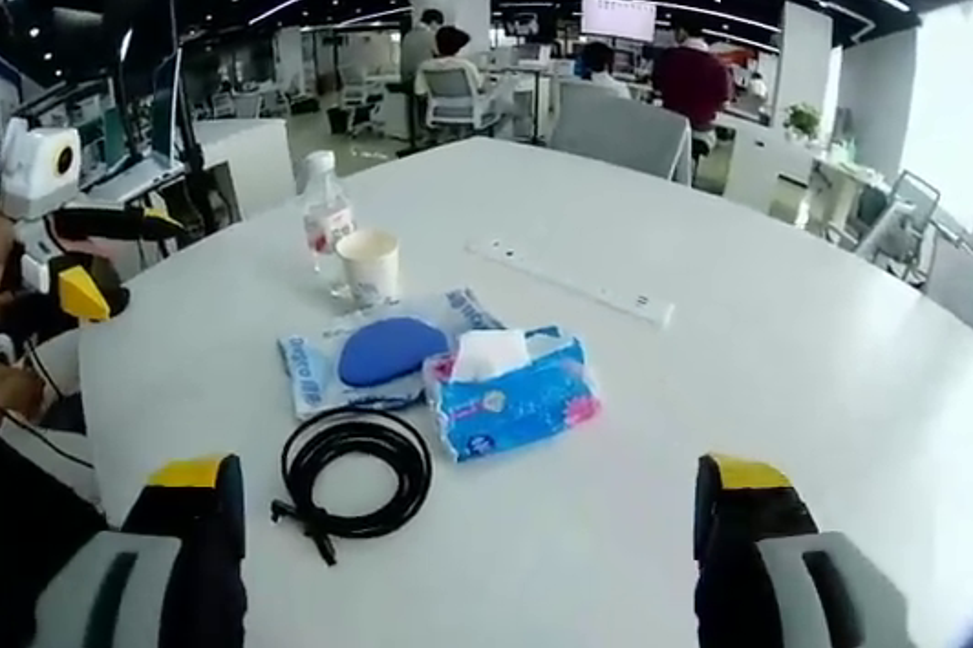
> If a detector's box for the paper cup landed squarely on the white power strip, is the box displaced to the left or right of where it belongs?
right
> If the camera panned left, would the white power strip's distance from the centre of the view grow?
yes
> In Hebrew reading order, which of the blue tissue pack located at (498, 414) or the bottle located at (328, 216) would be read last?
the bottle
> Would the bottle located at (328, 216) be on the right or left hand side of a person facing the camera head-on?
right
